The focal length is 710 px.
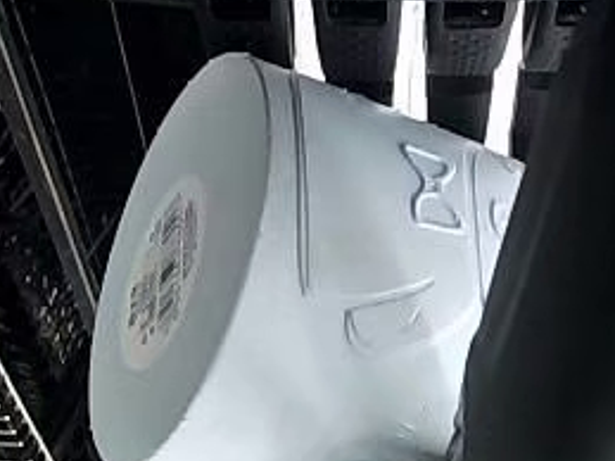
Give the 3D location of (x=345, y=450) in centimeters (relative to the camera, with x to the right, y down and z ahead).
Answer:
(0.5, 3.0, 9.9)

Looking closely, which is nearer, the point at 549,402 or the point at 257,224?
the point at 549,402

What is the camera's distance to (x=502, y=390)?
0.06 m

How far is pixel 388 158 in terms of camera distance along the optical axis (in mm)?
107

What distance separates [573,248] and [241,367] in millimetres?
55

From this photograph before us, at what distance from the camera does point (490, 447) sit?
0.06 m

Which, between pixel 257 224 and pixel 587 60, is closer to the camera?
pixel 587 60

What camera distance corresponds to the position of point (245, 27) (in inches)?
4.91

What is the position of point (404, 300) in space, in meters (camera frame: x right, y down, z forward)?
(0.014, 0.010, 0.098)

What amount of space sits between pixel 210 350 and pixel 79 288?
0.40 m

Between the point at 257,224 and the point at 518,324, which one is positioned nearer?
the point at 518,324

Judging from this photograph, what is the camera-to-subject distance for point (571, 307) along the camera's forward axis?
0.05m

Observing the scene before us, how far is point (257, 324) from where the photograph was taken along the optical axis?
0.09m

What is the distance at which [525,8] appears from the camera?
0.404 feet

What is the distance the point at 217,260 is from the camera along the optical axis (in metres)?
0.10

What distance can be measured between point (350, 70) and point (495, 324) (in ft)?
0.30

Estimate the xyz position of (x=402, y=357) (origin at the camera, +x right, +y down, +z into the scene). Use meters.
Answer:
(0.013, 0.017, 0.096)

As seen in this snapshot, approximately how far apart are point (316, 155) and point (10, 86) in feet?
1.05

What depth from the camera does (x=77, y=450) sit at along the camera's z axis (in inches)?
24.74

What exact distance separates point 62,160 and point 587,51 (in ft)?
1.29
